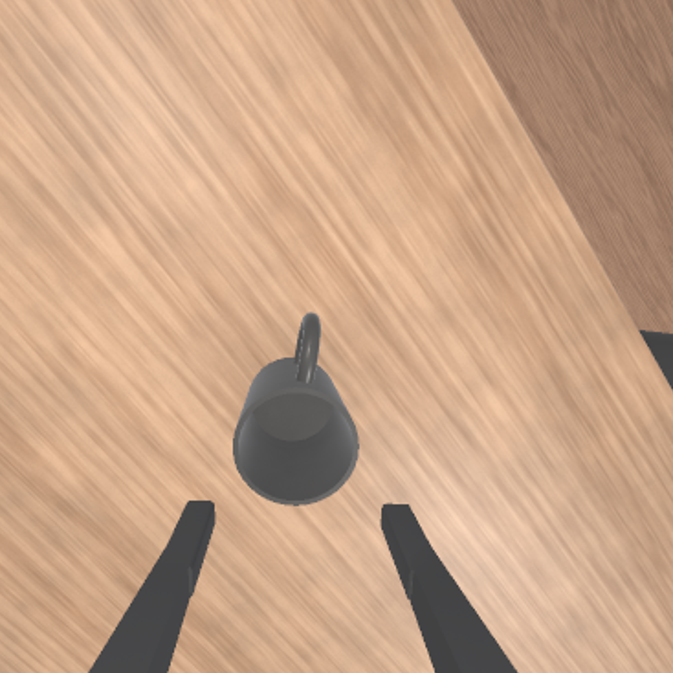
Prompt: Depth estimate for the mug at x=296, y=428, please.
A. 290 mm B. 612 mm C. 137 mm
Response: A

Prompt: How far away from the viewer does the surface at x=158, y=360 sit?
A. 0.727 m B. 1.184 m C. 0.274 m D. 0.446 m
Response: C

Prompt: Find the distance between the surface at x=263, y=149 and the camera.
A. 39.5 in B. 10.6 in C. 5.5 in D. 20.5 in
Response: B

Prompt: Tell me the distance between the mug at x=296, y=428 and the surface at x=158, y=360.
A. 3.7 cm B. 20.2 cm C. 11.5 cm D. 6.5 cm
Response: C

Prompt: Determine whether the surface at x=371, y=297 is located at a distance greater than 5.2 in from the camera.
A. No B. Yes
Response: B

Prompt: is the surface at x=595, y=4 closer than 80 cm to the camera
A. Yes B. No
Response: B

